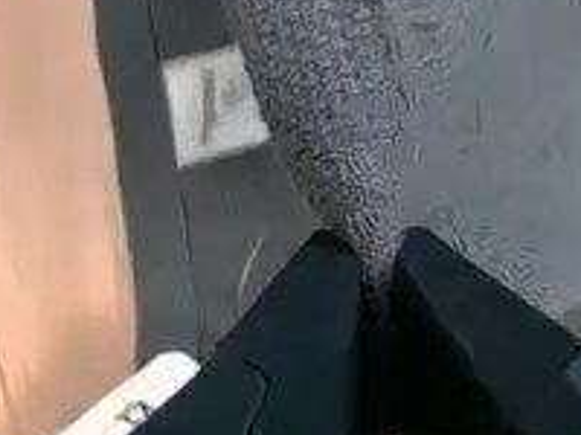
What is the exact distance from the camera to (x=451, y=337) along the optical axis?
0.256 feet

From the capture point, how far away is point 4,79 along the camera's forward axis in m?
0.24

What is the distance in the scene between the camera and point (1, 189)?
23.8 centimetres

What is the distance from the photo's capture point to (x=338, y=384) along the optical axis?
0.07 meters

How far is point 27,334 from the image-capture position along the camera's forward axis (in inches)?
9.39

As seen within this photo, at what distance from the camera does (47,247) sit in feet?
0.78

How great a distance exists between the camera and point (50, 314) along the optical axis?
0.24 meters

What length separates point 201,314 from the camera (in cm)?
23.1

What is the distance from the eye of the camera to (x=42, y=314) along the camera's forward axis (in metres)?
0.24
